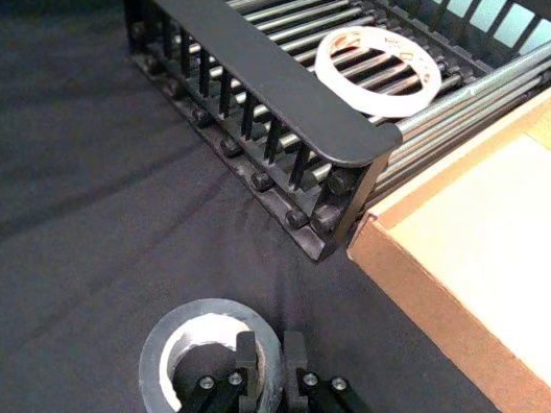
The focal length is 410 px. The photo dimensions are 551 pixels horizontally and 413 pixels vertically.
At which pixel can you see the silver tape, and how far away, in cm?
(202, 367), 18.4 cm

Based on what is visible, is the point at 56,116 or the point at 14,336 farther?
the point at 56,116

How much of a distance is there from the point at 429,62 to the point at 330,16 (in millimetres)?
101

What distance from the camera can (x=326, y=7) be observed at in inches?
14.86

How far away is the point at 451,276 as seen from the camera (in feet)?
0.773

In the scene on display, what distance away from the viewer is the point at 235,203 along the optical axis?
246mm

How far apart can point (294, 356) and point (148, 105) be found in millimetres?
205

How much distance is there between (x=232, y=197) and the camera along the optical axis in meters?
0.249

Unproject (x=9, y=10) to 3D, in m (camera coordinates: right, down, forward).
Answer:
(-0.221, -0.163, 0.333)

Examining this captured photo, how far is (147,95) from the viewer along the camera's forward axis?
0.962 feet

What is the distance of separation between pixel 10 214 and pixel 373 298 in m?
0.203

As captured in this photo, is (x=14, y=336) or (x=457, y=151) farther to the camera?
(x=457, y=151)

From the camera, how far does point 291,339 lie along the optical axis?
0.168 metres

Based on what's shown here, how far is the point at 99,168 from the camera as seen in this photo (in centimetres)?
24.7

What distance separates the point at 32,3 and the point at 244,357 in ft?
1.166

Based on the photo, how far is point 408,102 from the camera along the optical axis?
0.288 meters

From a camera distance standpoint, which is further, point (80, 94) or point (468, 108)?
point (80, 94)

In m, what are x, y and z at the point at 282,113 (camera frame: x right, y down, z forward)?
(0.003, -0.037, 0.166)
